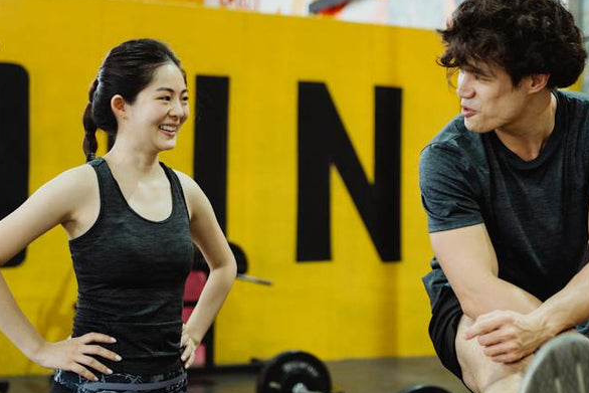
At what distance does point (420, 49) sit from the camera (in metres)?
6.21

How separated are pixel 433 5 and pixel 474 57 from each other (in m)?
7.16

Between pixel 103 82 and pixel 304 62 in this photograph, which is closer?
pixel 103 82

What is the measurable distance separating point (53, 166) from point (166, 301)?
3.77 meters

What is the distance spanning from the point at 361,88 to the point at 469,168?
4.38 metres

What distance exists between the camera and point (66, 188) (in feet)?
5.52

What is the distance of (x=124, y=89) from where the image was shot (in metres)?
1.79

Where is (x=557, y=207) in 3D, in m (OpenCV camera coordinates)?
(0.46, 0.02, 1.68)

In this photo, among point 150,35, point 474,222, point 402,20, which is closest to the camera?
point 474,222

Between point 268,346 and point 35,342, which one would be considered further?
point 268,346

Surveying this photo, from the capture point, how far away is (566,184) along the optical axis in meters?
1.69

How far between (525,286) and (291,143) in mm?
4152

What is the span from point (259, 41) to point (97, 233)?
13.8ft

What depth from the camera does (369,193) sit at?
6.01m

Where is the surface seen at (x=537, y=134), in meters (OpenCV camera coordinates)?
(0.43, -0.11, 1.68)

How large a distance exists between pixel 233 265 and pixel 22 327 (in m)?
0.48

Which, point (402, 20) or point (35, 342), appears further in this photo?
point (402, 20)

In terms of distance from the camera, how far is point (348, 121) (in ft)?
19.6

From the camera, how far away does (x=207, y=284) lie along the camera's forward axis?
2008 millimetres

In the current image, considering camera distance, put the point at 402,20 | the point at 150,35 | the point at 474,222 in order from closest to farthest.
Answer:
the point at 474,222 → the point at 150,35 → the point at 402,20

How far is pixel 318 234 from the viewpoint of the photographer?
232 inches

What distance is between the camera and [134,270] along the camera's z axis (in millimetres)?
1704

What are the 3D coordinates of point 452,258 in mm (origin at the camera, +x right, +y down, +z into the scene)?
(270, 106, 1641)
